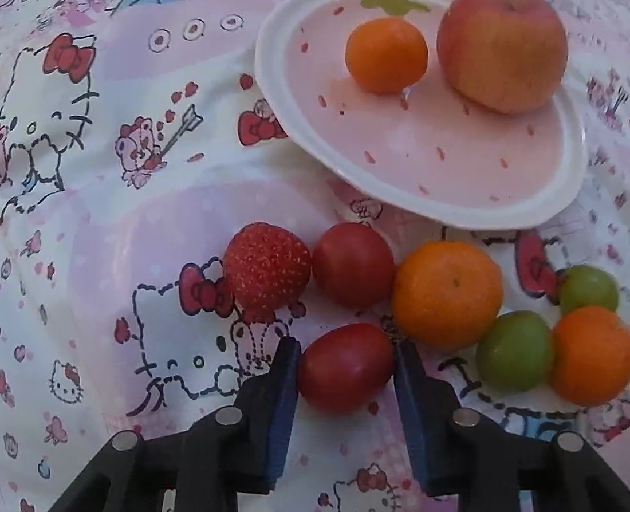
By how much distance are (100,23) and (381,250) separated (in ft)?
0.73

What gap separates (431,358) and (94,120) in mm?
204

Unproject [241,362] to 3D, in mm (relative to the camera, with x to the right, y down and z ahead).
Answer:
(-28, 40, 127)

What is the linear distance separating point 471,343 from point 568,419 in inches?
2.50

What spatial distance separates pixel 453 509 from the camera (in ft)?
0.31

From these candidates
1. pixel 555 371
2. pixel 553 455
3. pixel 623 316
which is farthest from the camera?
pixel 623 316

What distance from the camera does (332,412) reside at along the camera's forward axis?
10.7 centimetres

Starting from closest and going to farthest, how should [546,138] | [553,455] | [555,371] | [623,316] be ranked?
[553,455], [555,371], [623,316], [546,138]

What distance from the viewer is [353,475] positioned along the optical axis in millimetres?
111

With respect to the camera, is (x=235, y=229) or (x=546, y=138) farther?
(x=546, y=138)

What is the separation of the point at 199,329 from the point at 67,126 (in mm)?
138

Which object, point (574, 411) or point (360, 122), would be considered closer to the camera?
point (574, 411)

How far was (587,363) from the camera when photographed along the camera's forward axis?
0.316ft

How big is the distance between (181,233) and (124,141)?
76 mm

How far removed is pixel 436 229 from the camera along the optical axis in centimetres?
15.1

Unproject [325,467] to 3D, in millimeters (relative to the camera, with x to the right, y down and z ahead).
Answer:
(2, 77, 113)

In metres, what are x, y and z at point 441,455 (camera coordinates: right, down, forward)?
(0.027, 0.045, 0.066)

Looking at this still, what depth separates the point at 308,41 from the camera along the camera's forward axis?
18.0 cm

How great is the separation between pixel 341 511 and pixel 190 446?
71 millimetres

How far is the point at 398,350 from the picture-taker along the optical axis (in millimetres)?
111

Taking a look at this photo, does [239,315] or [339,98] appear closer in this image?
[239,315]

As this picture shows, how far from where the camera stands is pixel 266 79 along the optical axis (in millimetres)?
149

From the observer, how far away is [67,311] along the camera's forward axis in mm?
114
